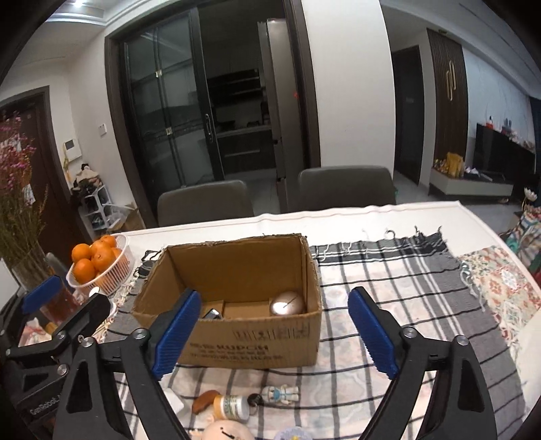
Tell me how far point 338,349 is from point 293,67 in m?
1.671

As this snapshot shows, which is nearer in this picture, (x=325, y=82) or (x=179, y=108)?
(x=325, y=82)

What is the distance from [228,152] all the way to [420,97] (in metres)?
3.088

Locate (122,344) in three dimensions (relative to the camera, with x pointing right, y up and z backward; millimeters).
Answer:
(-62, -46, -60)

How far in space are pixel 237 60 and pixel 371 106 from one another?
7.300 feet

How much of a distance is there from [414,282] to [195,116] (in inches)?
62.66

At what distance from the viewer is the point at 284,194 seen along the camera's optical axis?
178.7 cm

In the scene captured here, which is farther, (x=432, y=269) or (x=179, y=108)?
(x=179, y=108)

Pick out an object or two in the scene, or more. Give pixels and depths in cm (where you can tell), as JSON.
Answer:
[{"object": "plaid cloth", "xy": [388, 288], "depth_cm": 37.0}, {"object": "small bottle", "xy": [232, 406], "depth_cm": 19.6}, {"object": "white table", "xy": [338, 216], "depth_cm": 61.9}, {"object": "box", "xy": [256, 342], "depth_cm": 21.4}, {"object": "small dark case", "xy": [211, 313]}]

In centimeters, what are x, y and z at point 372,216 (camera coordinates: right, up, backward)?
(30.9, 5.3, -60.1)

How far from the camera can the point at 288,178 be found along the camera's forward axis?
1.696m

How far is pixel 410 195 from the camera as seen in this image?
2226 mm

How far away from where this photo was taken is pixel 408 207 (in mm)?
616

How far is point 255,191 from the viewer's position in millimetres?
2776

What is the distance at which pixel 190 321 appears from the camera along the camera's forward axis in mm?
98

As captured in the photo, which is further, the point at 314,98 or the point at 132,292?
the point at 314,98

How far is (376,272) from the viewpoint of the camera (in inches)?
16.25

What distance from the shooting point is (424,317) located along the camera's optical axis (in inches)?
11.52
